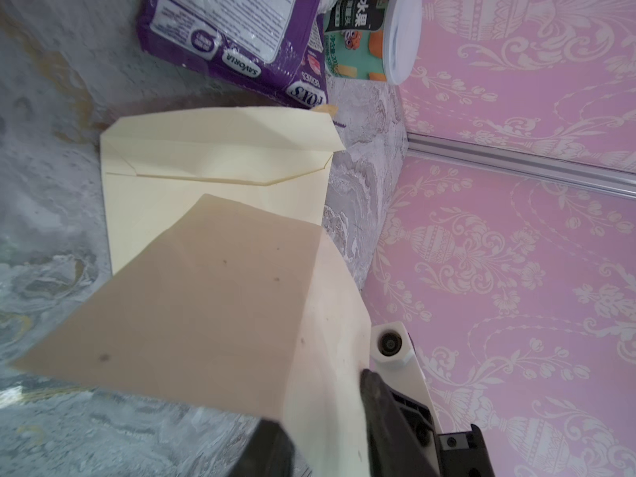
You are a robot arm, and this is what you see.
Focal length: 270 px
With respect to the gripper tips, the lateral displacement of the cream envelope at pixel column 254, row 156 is 59 mm to the left.
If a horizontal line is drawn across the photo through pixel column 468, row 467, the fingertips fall above it.
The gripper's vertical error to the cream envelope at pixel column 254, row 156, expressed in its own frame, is 46 mm up.
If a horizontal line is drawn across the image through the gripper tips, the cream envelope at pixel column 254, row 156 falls above it.
